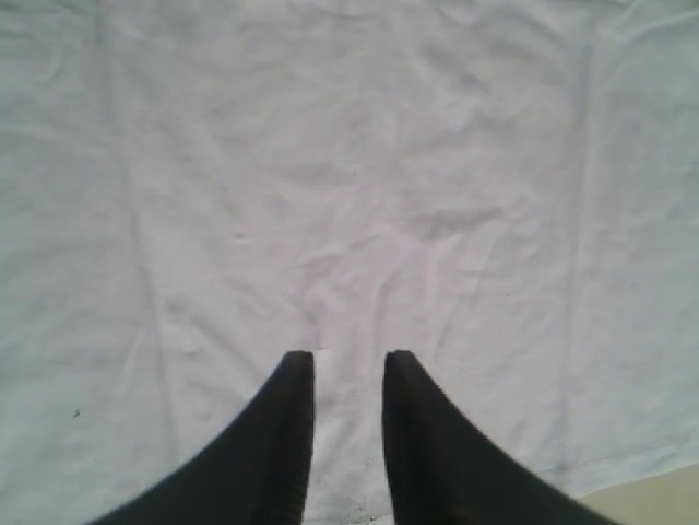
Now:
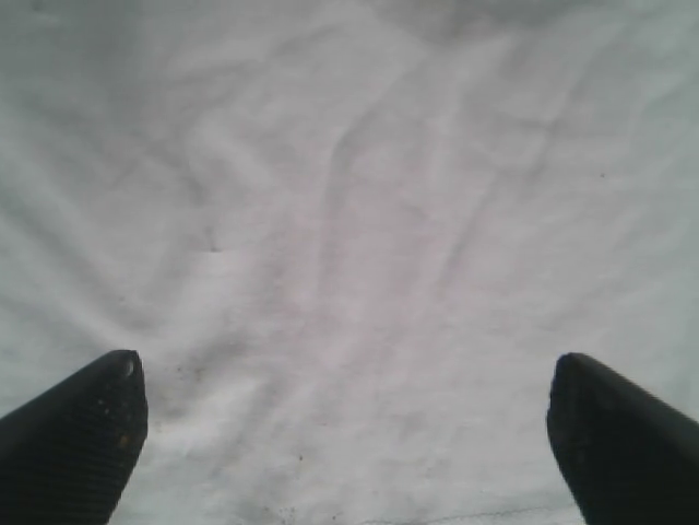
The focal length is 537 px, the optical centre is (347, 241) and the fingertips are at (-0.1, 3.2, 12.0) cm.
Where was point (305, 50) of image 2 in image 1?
[363, 246]
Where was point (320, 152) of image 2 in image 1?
[371, 293]
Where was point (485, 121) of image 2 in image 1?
[449, 273]
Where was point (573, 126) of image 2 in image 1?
[492, 271]
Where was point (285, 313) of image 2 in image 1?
[356, 380]
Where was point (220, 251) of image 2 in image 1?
[322, 349]
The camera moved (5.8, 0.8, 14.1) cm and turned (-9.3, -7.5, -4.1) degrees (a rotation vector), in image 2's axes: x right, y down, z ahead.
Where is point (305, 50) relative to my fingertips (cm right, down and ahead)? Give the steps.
Same point in image 1: (363, 246)
Lens distortion: small
Corrected for the turn = (363, 246) rotated by (9.3, 7.5, 4.1) degrees = (438, 161)
Shift in x = 438 − 305 = 133 px
Pixels from centre = 438 − 347 = 91 px
Depth = (focal length × move right − pixels from centre × move ahead) / shift = (537 × 5.8 − 91 × 14.1) / 133 = (3114.6 − 1283.1) / 133 = 1831.5 / 133 = 13.8 cm
Right of the camera = (x − centre x) × depth / focal length = (305 − 347) × 13.8 / 537 = -1.1 cm
Down from the camera = (y − centre y) × depth / focal length = (50 − 241) × 13.8 / 537 = -4.9 cm
Offset = (right, down, depth) − fingertips = (-1.1, -4.9, 13.8) − (-0.1, 3.2, 12.0) = (-1.0, -8.1, 1.8) cm
Between the fingers? no
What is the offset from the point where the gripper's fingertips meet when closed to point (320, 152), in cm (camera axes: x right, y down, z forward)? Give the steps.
Same point in image 1: (371, 293)
Lens distortion: small
Corrected for the turn = (371, 293) rotated by (9.3, 7.5, 4.1) degrees = (441, 210)
Shift in x = 441 − 320 = 121 px
Pixels from centre = 441 − 347 = 94 px
Depth = (focal length × move right − pixels from centre × move ahead) / shift = (537 × 5.8 − 94 × 14.1) / 121 = (3114.6 − 1325.4) / 121 = 1789.2 / 121 = 14.8 cm
Right of the camera = (x − centre x) × depth / focal length = (320 − 347) × 14.8 / 537 = -0.7 cm
Down from the camera = (y − centre y) × depth / focal length = (152 − 241) × 14.8 / 537 = -2.5 cm
Offset = (right, down, depth) − fingertips = (-0.7, -2.5, 14.8) − (-0.1, 3.2, 12.0) = (-0.6, -5.7, 2.8) cm
Between the fingers? no
